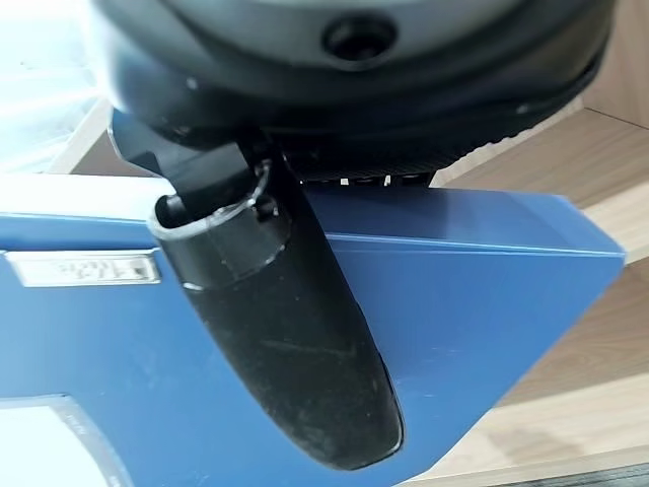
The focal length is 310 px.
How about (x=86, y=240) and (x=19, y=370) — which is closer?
(x=86, y=240)

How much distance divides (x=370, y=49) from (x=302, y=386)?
69 millimetres

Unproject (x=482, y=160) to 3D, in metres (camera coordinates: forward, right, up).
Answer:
(0.559, 0.289, 0.168)

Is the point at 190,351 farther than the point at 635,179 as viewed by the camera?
No

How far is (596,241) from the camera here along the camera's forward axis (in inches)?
3.97

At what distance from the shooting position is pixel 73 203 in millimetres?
84

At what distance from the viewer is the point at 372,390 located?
0.078m

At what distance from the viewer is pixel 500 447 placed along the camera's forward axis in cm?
50.0

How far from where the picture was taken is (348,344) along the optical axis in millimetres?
71

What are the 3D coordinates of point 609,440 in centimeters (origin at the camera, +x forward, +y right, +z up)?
(42.9, 40.9, -26.8)

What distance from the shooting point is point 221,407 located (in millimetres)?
127

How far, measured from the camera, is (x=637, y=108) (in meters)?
0.348

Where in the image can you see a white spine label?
(83, 270)

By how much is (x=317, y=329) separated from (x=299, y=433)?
35mm

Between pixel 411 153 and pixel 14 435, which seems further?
pixel 14 435

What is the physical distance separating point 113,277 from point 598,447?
662 mm

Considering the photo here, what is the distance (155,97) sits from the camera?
0.171ft

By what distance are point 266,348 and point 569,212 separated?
0.117 m
